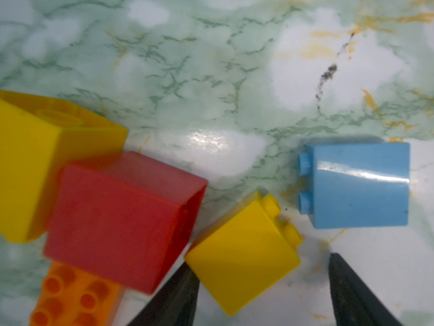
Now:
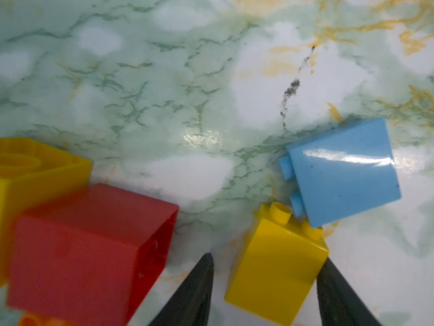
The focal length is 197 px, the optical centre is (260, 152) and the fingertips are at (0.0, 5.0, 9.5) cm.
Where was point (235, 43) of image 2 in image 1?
[277, 25]
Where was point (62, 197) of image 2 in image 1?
[101, 156]
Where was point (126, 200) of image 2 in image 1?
[159, 168]
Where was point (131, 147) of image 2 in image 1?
[167, 118]
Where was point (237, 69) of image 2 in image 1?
[277, 50]
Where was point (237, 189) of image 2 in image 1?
[267, 168]
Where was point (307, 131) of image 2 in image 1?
[340, 116]
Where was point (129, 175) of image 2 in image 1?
[162, 146]
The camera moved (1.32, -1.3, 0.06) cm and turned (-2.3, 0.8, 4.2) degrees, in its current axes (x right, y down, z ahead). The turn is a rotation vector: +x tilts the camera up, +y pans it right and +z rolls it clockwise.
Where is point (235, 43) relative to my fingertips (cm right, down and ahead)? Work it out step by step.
Match in image 1: (277, 25)
Lens distortion: small
With the camera's turn undone = (277, 25) rotated by (2.3, -0.8, -4.2) degrees = (265, 13)
Disparity in x = 265 - 235 = 30 px
Pixels from centre = 265 - 260 = 5 px
Depth = (focal length * move right - pixels from centre * move ahead) / disparity = (197 * 1.32 - 5 * 0.06) / 30 = (260.04 - 0.3) / 30 = 259.74 / 30 = 8.7 cm
Right of the camera ≈ -1.1 cm
Down from the camera ≈ -4.5 cm
Offset = (right, down, depth) - fingertips = (-1.1, -4.5, 8.7) - (0.0, 5.0, 9.5) = (-1.1, -9.5, -0.8) cm
Between the fingers? no
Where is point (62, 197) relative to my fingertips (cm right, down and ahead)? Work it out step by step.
Match in image 1: (101, 156)
Lens distortion: small, but non-square pixels can throw off triangulation
Depth ≈ 7.6 cm
Right of the camera = (x - centre x) * depth / focal length = (62 - 260) * 7.6 / 197 = -7.6 cm
Down from the camera = (y - centre y) * depth / focal length = (197 - 152) * 7.6 / 197 = 1.7 cm
Offset = (right, down, depth) - fingertips = (-7.6, 1.7, 7.6) - (0.0, 5.0, 9.5) = (-7.6, -3.3, -1.9) cm
Between the fingers? no
